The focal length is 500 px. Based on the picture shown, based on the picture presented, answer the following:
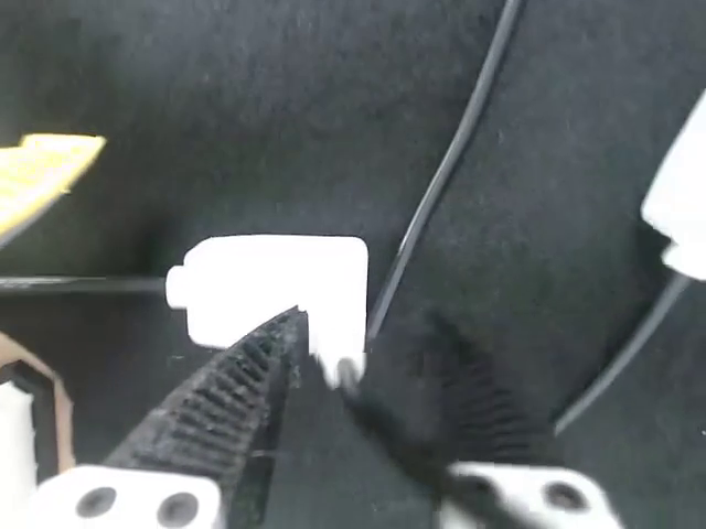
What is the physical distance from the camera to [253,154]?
13.7 centimetres

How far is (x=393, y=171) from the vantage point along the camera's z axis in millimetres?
136

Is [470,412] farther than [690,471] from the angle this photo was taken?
No

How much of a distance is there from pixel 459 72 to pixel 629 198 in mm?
57

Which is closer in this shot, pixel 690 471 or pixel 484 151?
pixel 484 151

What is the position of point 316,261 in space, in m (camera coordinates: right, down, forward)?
(-0.009, 0.001, 0.137)

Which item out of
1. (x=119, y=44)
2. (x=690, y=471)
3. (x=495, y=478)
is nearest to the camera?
(x=495, y=478)

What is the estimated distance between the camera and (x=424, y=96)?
12.9cm

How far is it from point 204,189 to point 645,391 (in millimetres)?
147

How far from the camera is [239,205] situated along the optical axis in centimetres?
14.3

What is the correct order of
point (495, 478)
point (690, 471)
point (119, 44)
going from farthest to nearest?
point (690, 471) > point (119, 44) > point (495, 478)

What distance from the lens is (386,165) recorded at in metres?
0.136

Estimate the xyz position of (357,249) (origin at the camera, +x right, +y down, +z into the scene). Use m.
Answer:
(0.003, -0.002, 0.140)

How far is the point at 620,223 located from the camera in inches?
5.42

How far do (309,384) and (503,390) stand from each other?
8.0 cm

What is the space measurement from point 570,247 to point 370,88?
0.233 ft

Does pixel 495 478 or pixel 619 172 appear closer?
pixel 495 478

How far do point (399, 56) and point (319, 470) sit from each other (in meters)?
0.137

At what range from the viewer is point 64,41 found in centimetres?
12.9

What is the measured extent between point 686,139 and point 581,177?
0.025 metres

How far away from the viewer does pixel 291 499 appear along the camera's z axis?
0.183 metres

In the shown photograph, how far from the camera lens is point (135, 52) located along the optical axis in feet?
0.423

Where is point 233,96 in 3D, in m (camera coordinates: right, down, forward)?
(-0.030, -0.042, 0.131)
